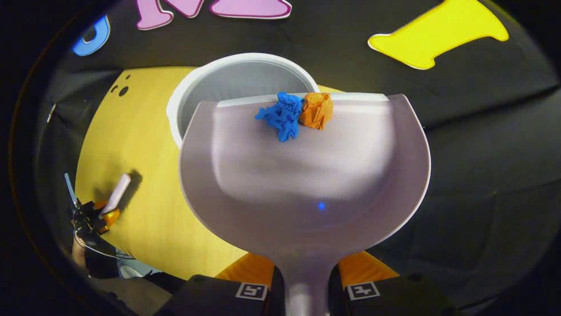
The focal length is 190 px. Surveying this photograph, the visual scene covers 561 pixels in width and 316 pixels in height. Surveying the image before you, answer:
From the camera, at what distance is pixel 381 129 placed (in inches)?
6.06

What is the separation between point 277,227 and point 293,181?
0.157ft

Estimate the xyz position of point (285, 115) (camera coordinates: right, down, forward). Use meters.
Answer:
(0.004, -0.044, 0.164)

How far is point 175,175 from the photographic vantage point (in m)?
0.43

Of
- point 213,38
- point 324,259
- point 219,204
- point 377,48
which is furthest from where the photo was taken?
point 213,38

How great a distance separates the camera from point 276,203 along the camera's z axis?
0.495 feet

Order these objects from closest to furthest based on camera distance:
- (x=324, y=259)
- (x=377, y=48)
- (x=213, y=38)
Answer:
(x=324, y=259) < (x=377, y=48) < (x=213, y=38)

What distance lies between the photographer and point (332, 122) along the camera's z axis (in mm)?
164

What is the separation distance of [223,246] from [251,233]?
332mm

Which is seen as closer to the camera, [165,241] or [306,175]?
[306,175]

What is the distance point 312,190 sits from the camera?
0.496ft

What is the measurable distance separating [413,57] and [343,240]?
359 millimetres

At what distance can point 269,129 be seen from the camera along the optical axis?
175 mm

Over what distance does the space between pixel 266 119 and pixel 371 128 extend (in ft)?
0.34

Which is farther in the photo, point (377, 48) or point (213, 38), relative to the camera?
point (213, 38)

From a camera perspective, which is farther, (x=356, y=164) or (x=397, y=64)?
(x=397, y=64)

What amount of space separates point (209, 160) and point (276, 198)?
0.253 feet

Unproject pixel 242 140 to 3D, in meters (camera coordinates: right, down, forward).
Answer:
(-0.038, -0.019, 0.178)

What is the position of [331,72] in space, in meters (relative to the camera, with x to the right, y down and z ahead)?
(0.122, -0.244, 0.395)

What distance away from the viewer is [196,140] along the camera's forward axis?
0.530 ft

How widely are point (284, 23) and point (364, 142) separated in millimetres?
303

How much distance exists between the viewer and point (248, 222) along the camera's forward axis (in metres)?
0.14

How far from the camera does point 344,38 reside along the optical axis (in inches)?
10.13
